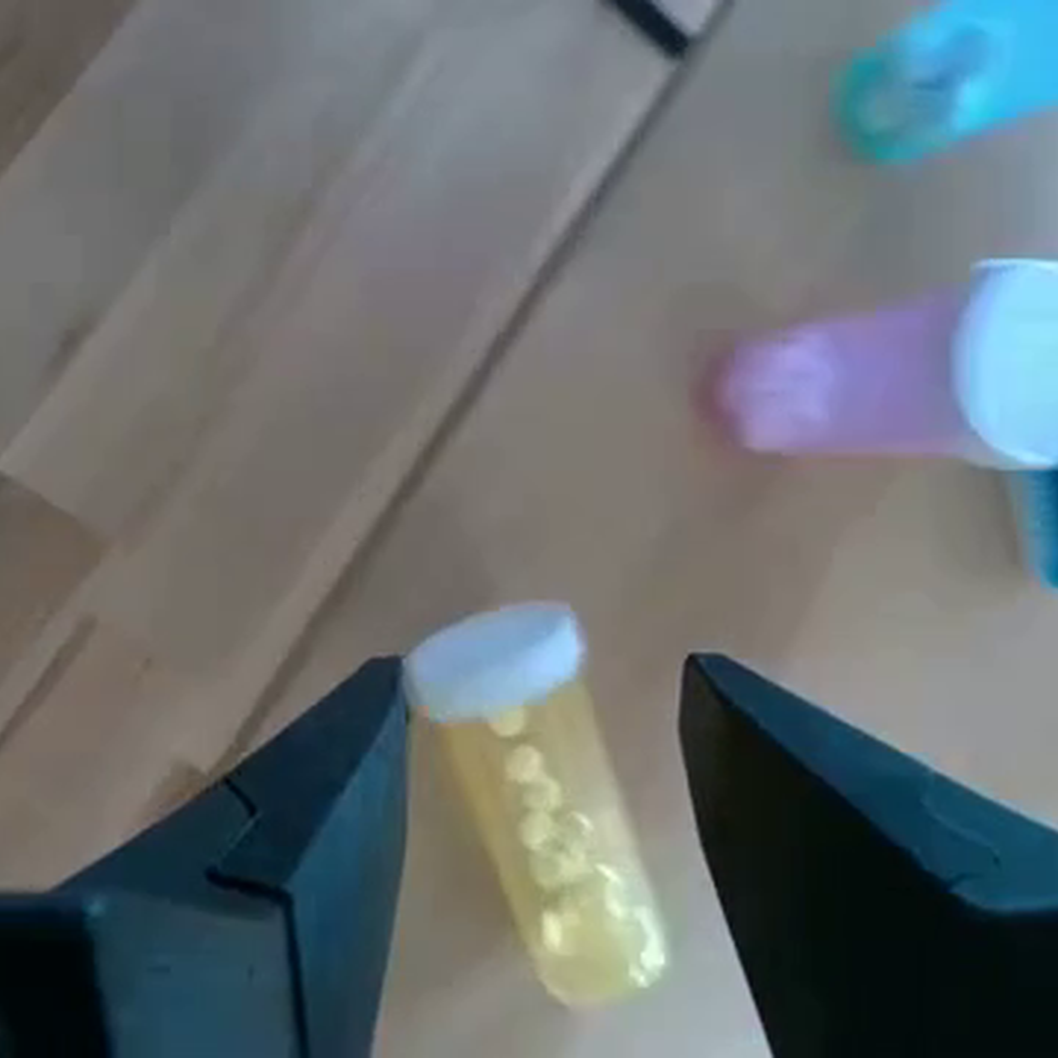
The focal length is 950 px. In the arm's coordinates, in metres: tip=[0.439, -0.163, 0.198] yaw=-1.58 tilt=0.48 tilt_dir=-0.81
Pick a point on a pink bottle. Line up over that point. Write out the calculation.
Pink bottle: pixel (977, 371)
Going straight down, the gripper lands at: (422, 629)
Error right in the image ≈ 0.052 m
Error up in the image ≈ 0.037 m
Image right, in the arm's axes = (cos(yaw), sin(yaw)) = (cos(-1.58), sin(-1.58)) = (-0.009, -1.000)
Image up, in the arm's axes = (-sin(yaw), cos(yaw)) = (1.000, -0.009)
Move = error right × image right + error up × image up = 0.052 × (-0.009, -1.000) + 0.037 × (1.000, -0.009) = (0.037, -0.052) m
Target = tip + move = (0.439, -0.163) + (0.037, -0.052) = (0.476, -0.215) m
Distance to move = √(0.037² + (-0.052)²) = 0.064 m
Lined up already (within 0.02 m)? 0.064 ≥ 0.02, so no
